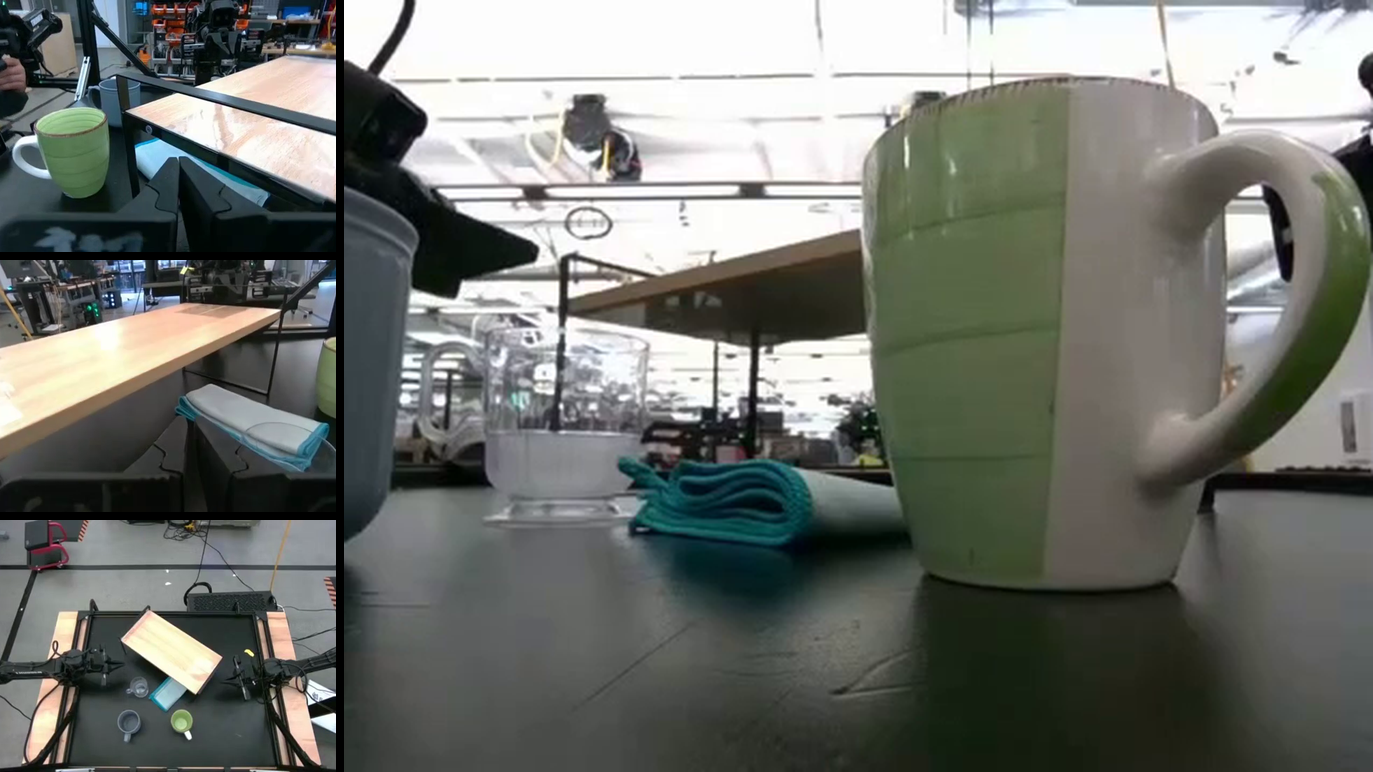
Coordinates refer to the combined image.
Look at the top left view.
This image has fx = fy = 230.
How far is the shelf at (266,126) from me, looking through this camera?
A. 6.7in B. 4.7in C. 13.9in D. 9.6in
A
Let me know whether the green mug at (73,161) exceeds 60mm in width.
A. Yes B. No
A
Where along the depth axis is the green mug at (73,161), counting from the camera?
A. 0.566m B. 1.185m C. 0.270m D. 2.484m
C
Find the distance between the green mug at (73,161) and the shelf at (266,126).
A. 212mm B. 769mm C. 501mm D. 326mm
A
